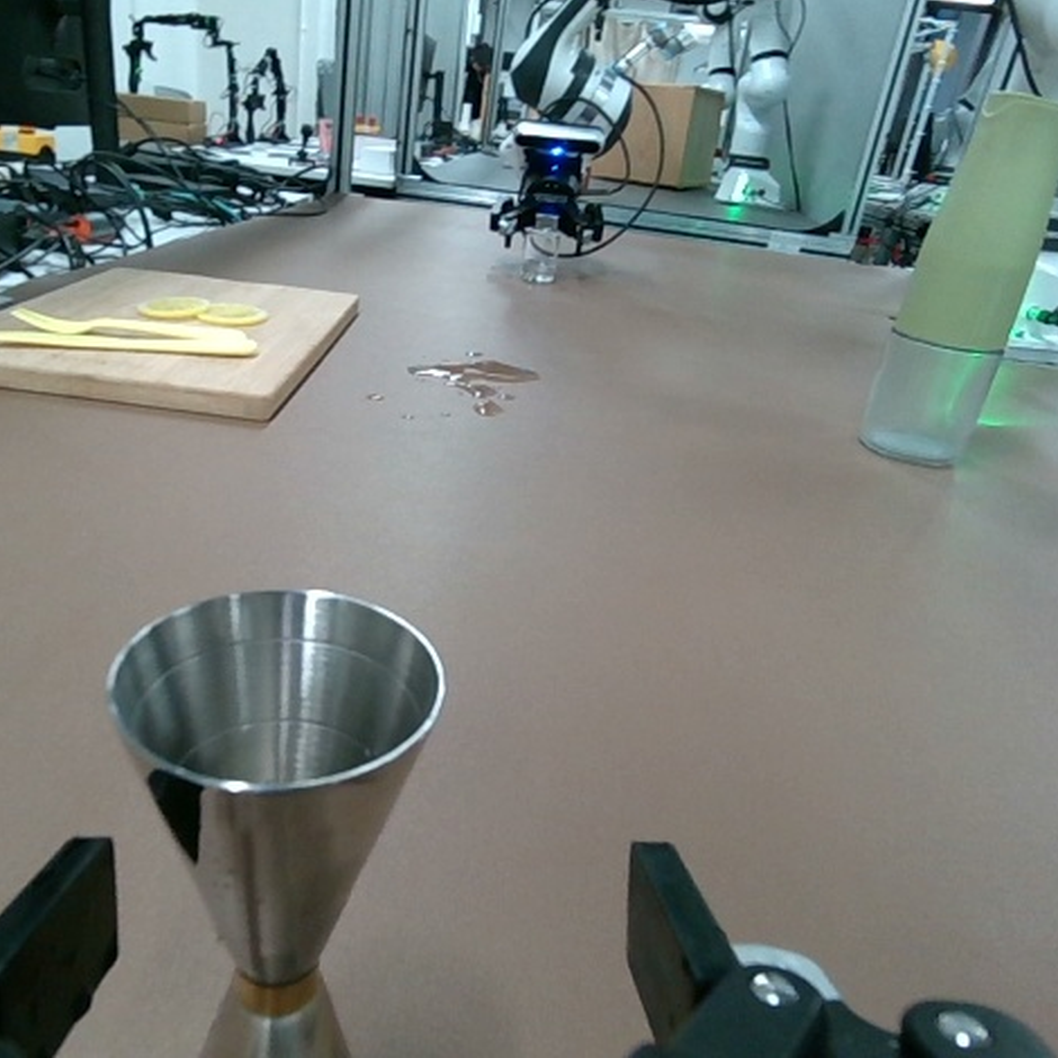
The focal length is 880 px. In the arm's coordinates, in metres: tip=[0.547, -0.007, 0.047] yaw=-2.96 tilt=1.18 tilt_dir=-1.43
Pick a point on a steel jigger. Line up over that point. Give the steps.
Steel jigger: at (278, 766)
Where the gripper would land: (377, 857)
Error right in the picture ≈ -0.017 m
Error up in the picture ≈ -0.006 m (measured in the arm's xy plane; from this camera angle, the point appears above the landing spot)
Picture right, in the arm's axes = (cos(yaw), sin(yaw)) = (cos(-2.96), sin(-2.96)) = (-0.984, -0.181)
Picture up, in the arm's axes = (-sin(yaw), cos(yaw)) = (0.181, -0.984)
Move = error right × picture right + error up × picture up = -0.017 × (-0.984, -0.181) + (-0.006) × (0.181, -0.984) = (0.016, 0.009) m
Target = tip + move = (0.547, -0.007) + (0.016, 0.009) = (0.563, 0.002) m
Distance to move = √(0.016² + 0.009²) = 0.018 m
Lined up already (within 0.02 m)? 0.018 < 0.02, so yes
